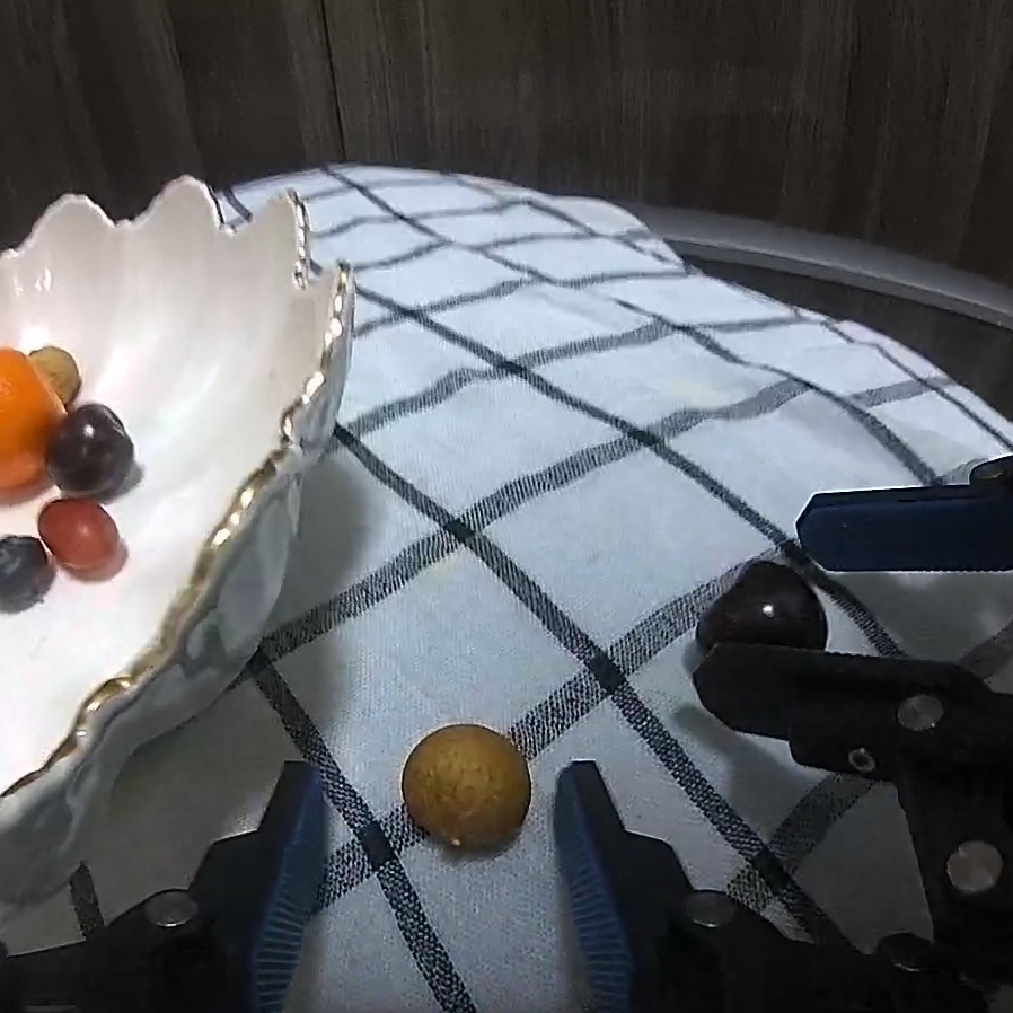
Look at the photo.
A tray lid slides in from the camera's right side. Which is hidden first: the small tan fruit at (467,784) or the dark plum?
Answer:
The dark plum.
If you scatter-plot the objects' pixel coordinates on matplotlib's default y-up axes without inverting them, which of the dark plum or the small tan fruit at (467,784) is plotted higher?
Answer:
The small tan fruit.
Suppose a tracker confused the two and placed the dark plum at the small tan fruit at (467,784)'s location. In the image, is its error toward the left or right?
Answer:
Left.
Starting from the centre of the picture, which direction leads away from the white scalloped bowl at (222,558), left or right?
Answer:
Right.
